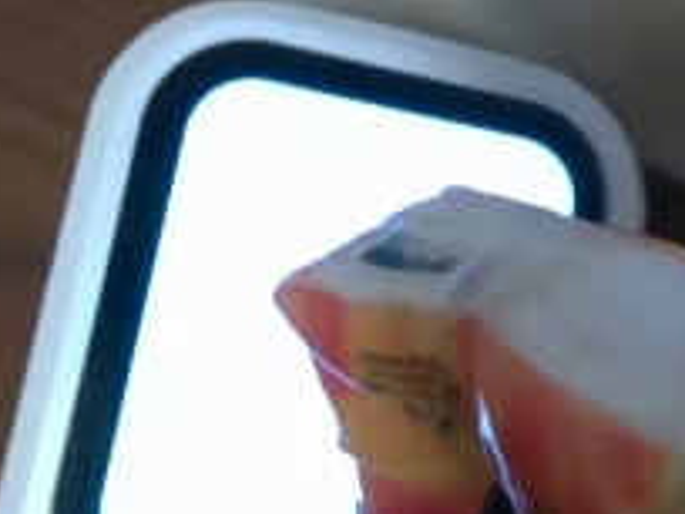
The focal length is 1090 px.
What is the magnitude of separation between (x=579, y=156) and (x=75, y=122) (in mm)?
127

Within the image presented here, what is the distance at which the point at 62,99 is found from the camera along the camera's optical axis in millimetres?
258

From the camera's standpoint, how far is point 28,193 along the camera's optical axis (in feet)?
0.821

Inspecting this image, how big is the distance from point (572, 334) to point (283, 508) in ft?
0.272

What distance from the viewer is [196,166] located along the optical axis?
164 millimetres

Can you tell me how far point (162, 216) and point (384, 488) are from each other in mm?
68

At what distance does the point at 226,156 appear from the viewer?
6.47 inches

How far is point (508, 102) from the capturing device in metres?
0.175

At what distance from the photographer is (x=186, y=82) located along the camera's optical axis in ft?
0.548

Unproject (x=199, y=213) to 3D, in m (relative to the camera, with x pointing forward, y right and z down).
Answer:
(0.163, -0.019, -0.006)

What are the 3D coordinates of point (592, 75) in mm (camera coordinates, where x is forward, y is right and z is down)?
(240, 56, -41)

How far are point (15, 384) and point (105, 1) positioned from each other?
0.090 meters

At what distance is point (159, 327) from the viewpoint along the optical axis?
0.162 metres

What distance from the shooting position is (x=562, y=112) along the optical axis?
175 mm

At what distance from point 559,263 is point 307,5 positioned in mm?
174

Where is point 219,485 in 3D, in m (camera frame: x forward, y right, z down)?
(0.162, -0.016, 0.031)

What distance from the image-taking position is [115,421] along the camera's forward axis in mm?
161
